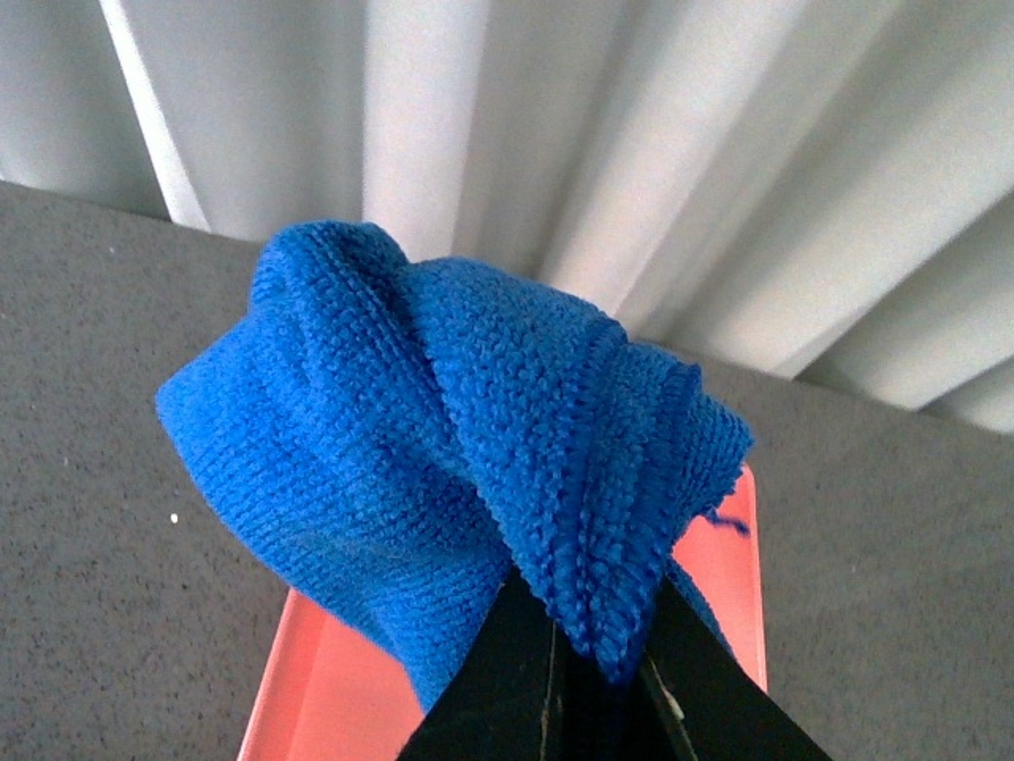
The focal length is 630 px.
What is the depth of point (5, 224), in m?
0.50
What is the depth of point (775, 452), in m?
0.54
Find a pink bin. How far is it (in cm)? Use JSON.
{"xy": [341, 698], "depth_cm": 37.4}
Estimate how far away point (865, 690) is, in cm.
44.1
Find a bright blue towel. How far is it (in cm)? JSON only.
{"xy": [446, 446], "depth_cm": 8.7}
